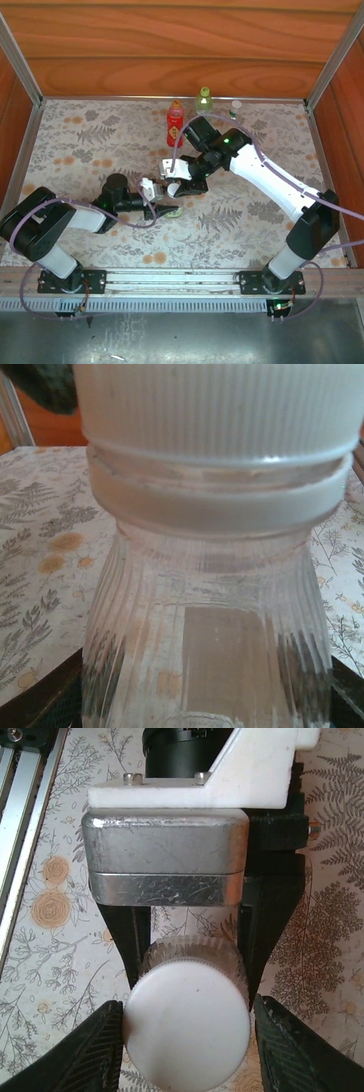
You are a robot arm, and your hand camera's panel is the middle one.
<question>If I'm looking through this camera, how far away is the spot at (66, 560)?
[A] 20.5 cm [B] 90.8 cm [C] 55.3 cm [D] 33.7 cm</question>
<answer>[D]</answer>
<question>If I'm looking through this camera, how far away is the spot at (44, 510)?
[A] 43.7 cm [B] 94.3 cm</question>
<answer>[A]</answer>
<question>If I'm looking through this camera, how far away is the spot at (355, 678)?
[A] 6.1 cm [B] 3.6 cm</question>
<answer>[A]</answer>
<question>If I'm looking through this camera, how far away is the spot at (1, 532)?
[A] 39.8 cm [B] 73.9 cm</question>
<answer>[A]</answer>
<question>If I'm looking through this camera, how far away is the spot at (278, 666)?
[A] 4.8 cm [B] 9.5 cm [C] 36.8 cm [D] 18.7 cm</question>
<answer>[A]</answer>
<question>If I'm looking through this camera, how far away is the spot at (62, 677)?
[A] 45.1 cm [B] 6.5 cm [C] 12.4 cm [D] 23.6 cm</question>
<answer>[B]</answer>
